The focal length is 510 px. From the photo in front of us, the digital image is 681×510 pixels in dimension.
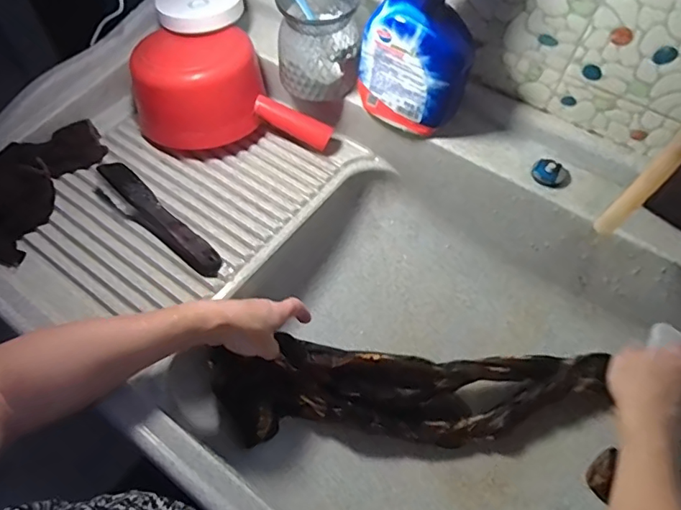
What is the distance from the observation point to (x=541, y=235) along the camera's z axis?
0.663m

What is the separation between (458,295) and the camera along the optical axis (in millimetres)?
753

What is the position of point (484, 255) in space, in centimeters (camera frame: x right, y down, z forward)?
(19.8, 0.0, 73.2)

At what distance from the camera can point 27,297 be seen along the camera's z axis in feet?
1.785

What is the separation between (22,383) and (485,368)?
51.1 centimetres

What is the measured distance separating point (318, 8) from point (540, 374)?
54.6 centimetres

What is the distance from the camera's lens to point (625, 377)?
20.27 inches

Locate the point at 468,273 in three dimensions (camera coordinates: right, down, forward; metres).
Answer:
(0.180, 0.026, 0.747)

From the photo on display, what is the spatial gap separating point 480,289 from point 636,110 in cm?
28.9

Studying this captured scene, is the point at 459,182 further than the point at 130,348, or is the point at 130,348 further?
the point at 459,182

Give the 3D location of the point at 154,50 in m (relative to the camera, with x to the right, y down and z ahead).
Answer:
(-0.242, -0.267, 0.651)

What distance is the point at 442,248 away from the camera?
0.757 meters

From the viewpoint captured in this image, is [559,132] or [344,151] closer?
[559,132]

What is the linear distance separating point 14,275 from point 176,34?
0.376 meters

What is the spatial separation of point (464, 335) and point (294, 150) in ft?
1.177

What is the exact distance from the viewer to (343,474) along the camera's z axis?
2.035 feet

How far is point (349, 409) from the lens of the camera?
0.640 m

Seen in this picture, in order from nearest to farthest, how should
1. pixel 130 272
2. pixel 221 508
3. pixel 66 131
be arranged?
1. pixel 221 508
2. pixel 130 272
3. pixel 66 131

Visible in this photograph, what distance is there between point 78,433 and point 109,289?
0.185 m

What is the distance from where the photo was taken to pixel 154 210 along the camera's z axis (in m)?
0.619

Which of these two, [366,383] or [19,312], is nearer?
[19,312]

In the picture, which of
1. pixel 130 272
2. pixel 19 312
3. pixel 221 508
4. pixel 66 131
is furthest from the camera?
pixel 66 131

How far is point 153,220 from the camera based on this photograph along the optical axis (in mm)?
602
